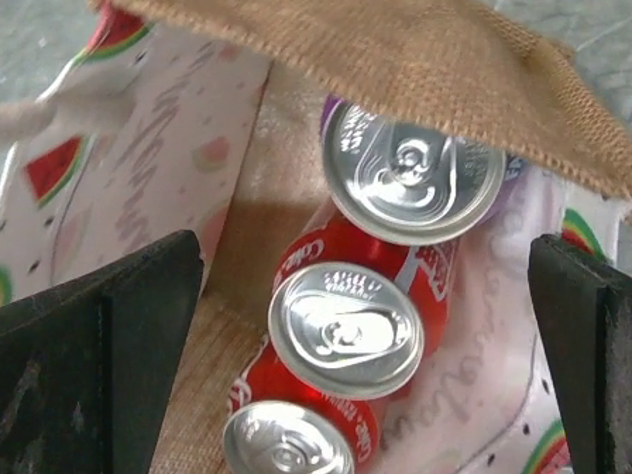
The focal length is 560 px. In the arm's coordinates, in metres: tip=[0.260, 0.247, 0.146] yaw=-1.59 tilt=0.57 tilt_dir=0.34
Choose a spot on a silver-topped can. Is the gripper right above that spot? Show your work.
Silver-topped can: pixel (414, 185)
Where the gripper would land: (390, 212)
Offset right in the picture ≈ 0.008 m
Offset up in the picture ≈ 0.009 m
Picture right, in the arm's axes = (cos(yaw), sin(yaw)) = (cos(-1.59), sin(-1.59)) = (-0.019, -1.000)
Picture up, in the arm's axes = (-sin(yaw), cos(yaw)) = (1.000, -0.019)
Move = offset right × picture right + offset up × picture up = 0.008 × (-0.019, -1.000) + 0.009 × (1.000, -0.019) = (0.009, -0.008) m
Target = tip + move = (0.260, 0.247) + (0.009, -0.008) = (0.269, 0.239) m
Distance to move = √(0.009² + (-0.008)²) = 0.012 m
Lined up (within 0.02 m)? 0.012 < 0.02, so yes
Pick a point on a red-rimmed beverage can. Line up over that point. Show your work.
Red-rimmed beverage can: pixel (298, 443)
Where the gripper would land: (390, 212)
Offset right in the picture ≈ -0.034 m
Offset up in the picture ≈ -0.098 m
Picture right, in the arm's axes = (cos(yaw), sin(yaw)) = (cos(-1.59), sin(-1.59)) = (-0.019, -1.000)
Picture up, in the arm's axes = (-sin(yaw), cos(yaw)) = (1.000, -0.019)
Move = offset right × picture right + offset up × picture up = -0.034 × (-0.019, -1.000) + (-0.098) × (1.000, -0.019) = (-0.097, 0.036) m
Target = tip + move = (0.260, 0.247) + (-0.097, 0.036) = (0.163, 0.283) m
Distance to move = √((-0.097)² + 0.036²) = 0.103 m
Lined up to begin with (within 0.02 m)? 0.103 ≥ 0.02, so no
